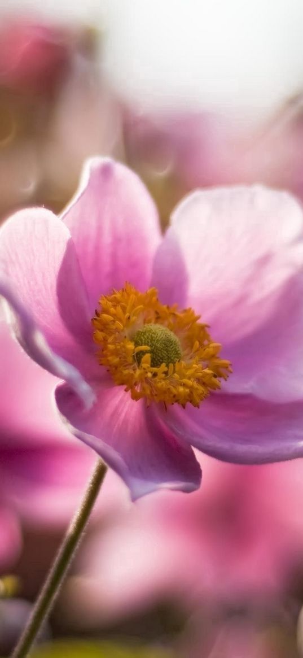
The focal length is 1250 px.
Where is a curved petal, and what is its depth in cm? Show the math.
Position in the image: (113, 227)
Endpoints: (106, 159), (118, 288)
Size in the image = √((118 - 106)² + (288 - 159)²) = 130 px
Real size ≈ 1.9 cm
Distance = focal length × real size / size in the image = 1250 × 1.9 / 130 = 18.3 cm
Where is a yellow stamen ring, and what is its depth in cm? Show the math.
Position in the image: (156, 349)
Endpoints: (96, 310), (218, 388)
Size in the image = √((218 - 96)² + (388 - 310)²) = 145 px
Real size ≈ 2.0 cm
Distance = focal length × real size / size in the image = 1250 × 2.0 / 145 = 17.2 cm
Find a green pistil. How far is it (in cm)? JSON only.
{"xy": [158, 345], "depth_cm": 17.7}
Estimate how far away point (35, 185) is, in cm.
21.5
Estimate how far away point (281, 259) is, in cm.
18.4
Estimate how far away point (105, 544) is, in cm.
22.4
